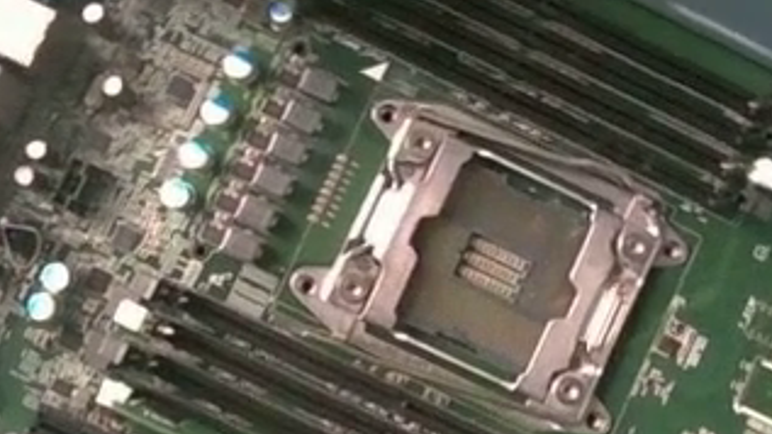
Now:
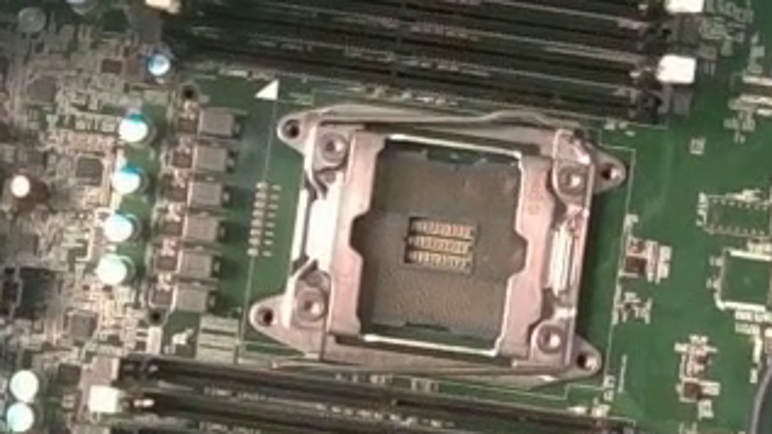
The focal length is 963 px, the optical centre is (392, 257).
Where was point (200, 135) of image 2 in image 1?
[298, 91]
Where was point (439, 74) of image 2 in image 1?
[542, 106]
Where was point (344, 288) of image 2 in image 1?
[391, 281]
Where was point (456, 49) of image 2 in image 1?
[565, 88]
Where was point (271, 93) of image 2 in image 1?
[377, 74]
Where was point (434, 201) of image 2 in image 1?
[500, 225]
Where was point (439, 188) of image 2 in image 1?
[509, 215]
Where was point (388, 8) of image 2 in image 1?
[514, 29]
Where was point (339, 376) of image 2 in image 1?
[358, 363]
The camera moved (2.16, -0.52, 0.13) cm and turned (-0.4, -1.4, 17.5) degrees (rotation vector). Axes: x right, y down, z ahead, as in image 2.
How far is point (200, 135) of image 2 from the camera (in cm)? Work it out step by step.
In image 1: (298, 91)
Lens distortion: small
Corrected for the turn = (298, 91) rotated by (0.4, 1.4, -17.5) degrees = (275, 117)
Disparity in x = 275 - 200 = 75 px
Pixels from centre = 275 - 392 = -117 px
Depth = (focal length * move right - pixels from centre * move ahead) / disparity = (963 * 2.16 - (-117) * 0.13) / 75 = (2080.08 - (-15.21)) / 75 = 2095.29 / 75 = 27.9 cm
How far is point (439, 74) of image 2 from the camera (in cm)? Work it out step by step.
In image 1: (542, 106)
Lens distortion: small
Corrected for the turn = (542, 106) rotated by (0.4, 1.4, -17.5) degrees = (512, 57)
Disparity in x = 512 - 439 = 73 px
Pixels from centre = 512 - 392 = 120 px
Depth = (focal length * move right - pixels from centre * move ahead) / disparity = (963 * 2.16 - 120 * 0.13) / 73 = (2080.08 - 15.6) / 73 = 2064.48 / 73 = 28.3 cm
